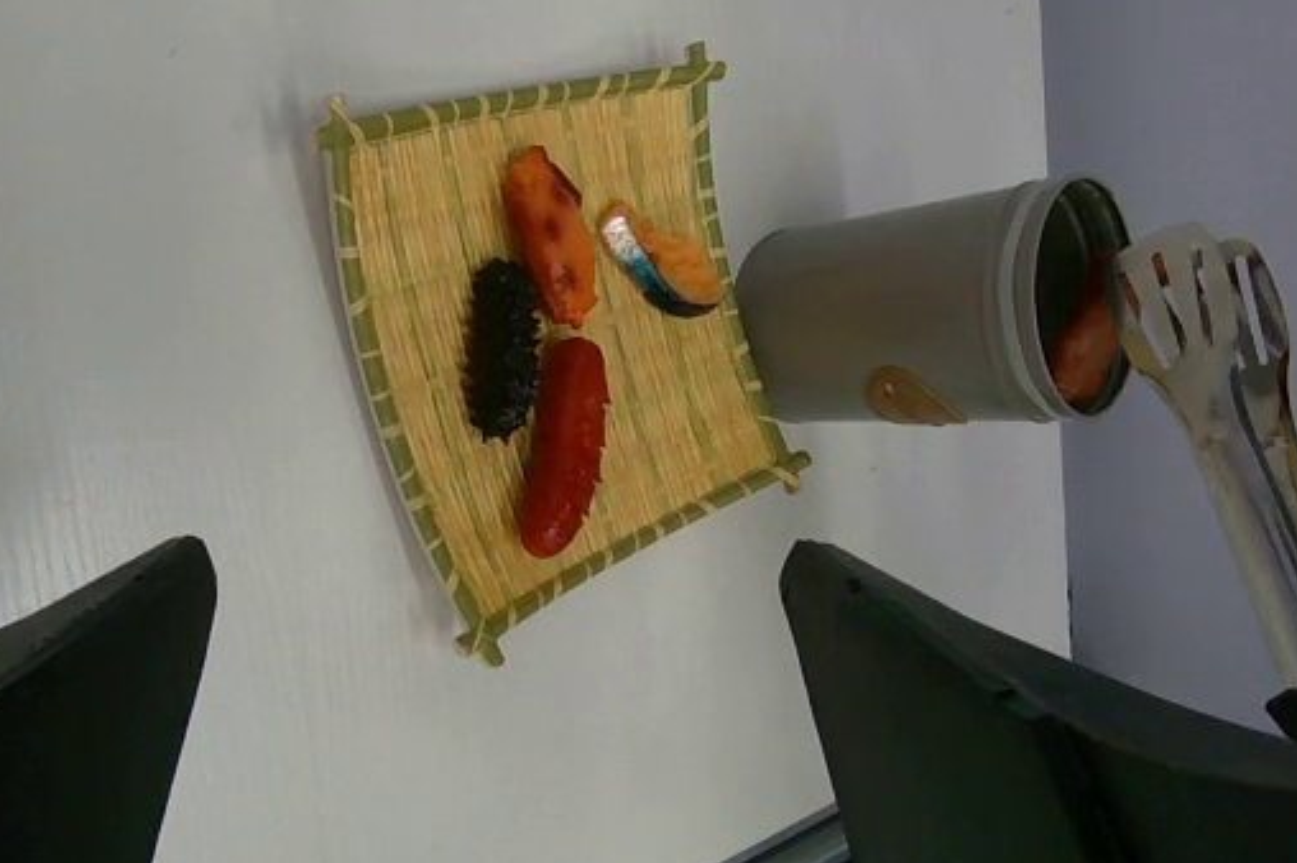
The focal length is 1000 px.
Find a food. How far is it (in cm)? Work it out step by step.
Pixel: (573, 399)
Edges: (550, 556), (583, 339)
Size in the image = √((583 − 550)² + (556 − 339)²) = 219 px
True size ≈ 9.3 cm
Distance from the camera = focal length × true size ÷ size in the image = 1000 × 9.3 ÷ 219 = 42.5 cm
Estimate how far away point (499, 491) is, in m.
0.417
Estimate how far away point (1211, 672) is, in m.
0.750
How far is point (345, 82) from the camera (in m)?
0.380
